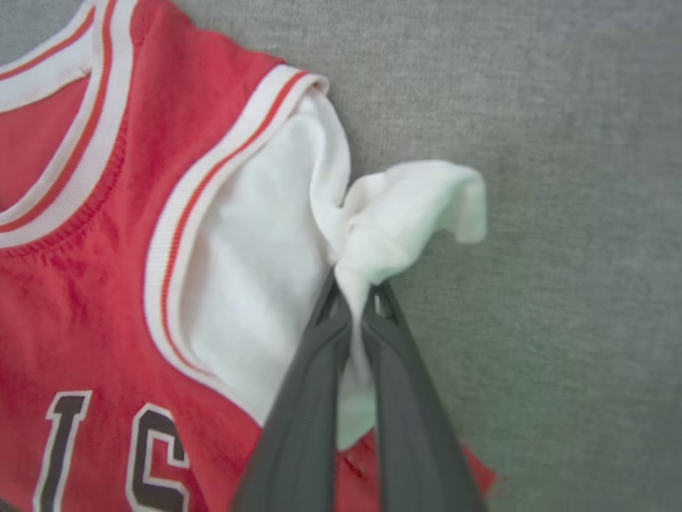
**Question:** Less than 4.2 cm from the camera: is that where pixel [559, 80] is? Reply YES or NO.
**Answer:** NO

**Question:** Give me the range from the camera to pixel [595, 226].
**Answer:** ~10 cm

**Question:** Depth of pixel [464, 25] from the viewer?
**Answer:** ~11 cm

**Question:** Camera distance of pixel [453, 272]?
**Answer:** ~11 cm

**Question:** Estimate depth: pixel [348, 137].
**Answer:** ~11 cm

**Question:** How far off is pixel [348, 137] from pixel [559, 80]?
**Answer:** ~7 cm

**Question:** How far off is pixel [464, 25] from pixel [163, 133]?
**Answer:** ~11 cm

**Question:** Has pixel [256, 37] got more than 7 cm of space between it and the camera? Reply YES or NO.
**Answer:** YES

